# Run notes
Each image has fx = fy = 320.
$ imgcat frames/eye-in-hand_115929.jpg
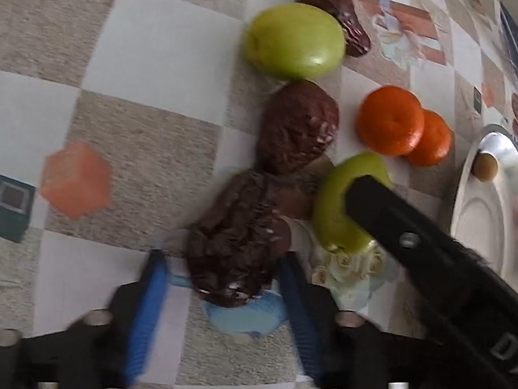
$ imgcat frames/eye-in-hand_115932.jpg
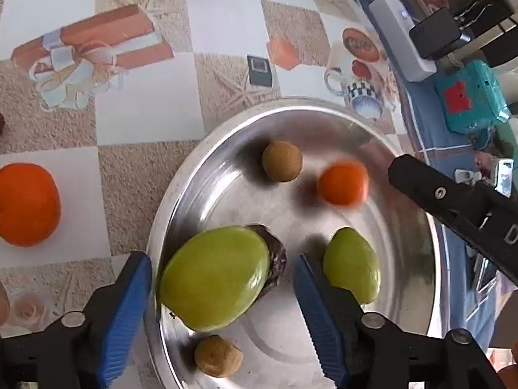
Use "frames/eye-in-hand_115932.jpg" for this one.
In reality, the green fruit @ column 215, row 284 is 2 inches wide.
